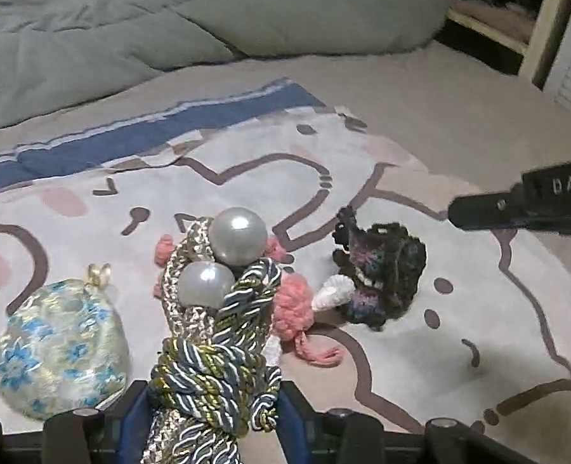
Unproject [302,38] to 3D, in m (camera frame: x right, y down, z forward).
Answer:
(0.039, -0.350, 0.810)

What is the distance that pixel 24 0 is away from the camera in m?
0.594

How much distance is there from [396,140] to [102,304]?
0.474 metres

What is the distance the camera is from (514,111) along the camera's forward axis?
2.802ft

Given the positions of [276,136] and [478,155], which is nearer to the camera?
[276,136]

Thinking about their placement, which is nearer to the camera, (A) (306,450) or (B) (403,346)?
(A) (306,450)

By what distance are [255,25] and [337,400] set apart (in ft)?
2.109

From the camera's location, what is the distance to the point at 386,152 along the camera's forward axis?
55.7cm

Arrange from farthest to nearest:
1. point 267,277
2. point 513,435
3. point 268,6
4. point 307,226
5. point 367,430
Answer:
point 268,6 > point 307,226 > point 513,435 > point 267,277 > point 367,430

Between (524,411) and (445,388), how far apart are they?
0.073 meters

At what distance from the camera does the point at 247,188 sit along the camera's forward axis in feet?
1.524

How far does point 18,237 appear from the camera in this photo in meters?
0.336

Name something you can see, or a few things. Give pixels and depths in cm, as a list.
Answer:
- floral brocade pouch [59, 351]: 25.1 cm
- grey quilt [12, 28]: 51.1 cm
- cartoon-printed sheet [437, 364]: 33.7 cm

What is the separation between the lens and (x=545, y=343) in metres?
0.377

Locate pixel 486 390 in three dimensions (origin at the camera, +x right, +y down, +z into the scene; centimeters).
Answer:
(15.7, 11.5, 32.5)

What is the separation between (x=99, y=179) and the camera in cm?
41.1

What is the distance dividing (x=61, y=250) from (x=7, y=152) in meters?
0.193

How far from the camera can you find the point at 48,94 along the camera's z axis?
21.00 inches
